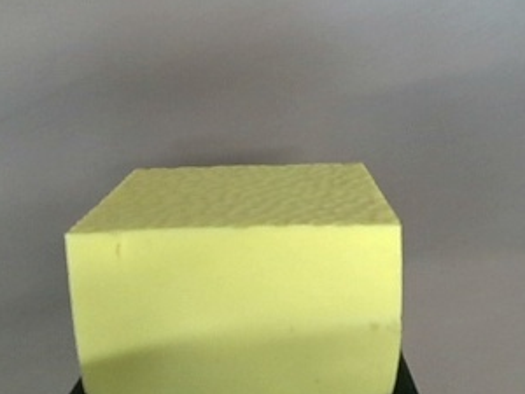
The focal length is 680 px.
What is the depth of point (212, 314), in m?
0.126
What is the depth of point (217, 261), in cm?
12.4
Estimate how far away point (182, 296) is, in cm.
12.5
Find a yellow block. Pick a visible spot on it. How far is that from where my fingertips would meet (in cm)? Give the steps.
Where the fingertips would meet: pixel (250, 370), depth ~ 16.4 cm
Yellow block: pixel (233, 288), depth ~ 12.5 cm
Ahead = object depth - fingertip depth = 12.5 - 16.4 = -3.9 cm
Right of the fingertips ~ 0.0 cm
Down from the fingertips ~ -2.9 cm
Distance = sqrt(ahead**2 + right**2 + down**2) = sqrt((-3.9)**2 + 0.0**2 + (-2.9)**2) = 4.9 cm
